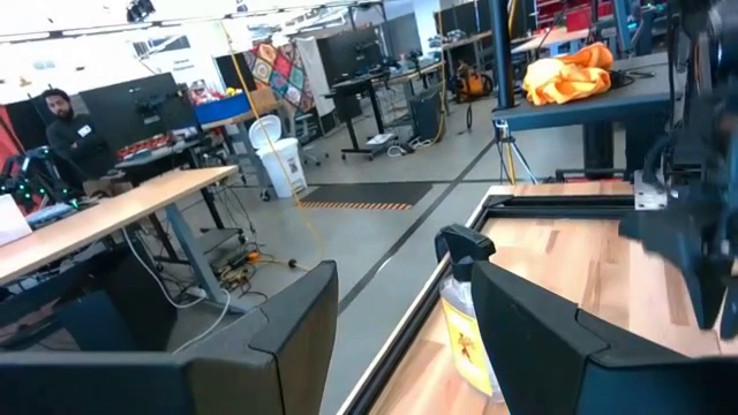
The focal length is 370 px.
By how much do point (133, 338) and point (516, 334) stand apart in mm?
2354

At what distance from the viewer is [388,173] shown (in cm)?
418.2

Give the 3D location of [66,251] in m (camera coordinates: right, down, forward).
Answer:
(-1.308, 0.173, 1.580)

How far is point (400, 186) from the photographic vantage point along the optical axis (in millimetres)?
3698

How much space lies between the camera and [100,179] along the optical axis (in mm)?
2827

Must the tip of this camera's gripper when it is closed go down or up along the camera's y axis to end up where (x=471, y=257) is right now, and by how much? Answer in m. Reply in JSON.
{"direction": "down", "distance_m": 0.028}

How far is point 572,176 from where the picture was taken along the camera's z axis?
6.216 ft

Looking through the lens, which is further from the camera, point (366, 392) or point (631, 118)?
point (631, 118)

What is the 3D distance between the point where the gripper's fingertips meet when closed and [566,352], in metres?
0.053

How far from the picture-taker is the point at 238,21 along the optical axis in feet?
16.497

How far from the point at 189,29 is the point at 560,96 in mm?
5207

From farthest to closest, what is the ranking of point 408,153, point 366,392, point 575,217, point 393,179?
point 408,153 > point 393,179 > point 575,217 > point 366,392

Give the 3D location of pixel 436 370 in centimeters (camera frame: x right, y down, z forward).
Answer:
(8.8, 21.8, 51.1)

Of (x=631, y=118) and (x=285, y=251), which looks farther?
(x=285, y=251)

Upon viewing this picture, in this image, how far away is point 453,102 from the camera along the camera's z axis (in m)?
6.033

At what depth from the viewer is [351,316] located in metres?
2.081

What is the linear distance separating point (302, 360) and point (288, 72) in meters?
5.704

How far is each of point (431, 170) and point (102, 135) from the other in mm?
2826

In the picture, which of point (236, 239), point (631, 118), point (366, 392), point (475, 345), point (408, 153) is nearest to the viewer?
point (475, 345)

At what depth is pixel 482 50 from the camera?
5.646m

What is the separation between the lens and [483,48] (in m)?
5.661

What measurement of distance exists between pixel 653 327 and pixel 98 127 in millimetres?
3183

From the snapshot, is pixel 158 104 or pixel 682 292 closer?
pixel 682 292

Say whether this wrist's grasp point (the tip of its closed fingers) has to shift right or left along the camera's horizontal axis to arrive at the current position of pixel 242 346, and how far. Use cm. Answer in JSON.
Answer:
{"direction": "left", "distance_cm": 3.1}

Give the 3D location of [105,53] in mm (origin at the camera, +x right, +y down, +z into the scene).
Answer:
(-3176, -1879, 4400)

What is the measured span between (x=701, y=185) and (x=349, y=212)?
3180 millimetres

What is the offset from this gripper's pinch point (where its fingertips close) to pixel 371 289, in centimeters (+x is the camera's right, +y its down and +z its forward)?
(-1.3, 45.5, 215.2)
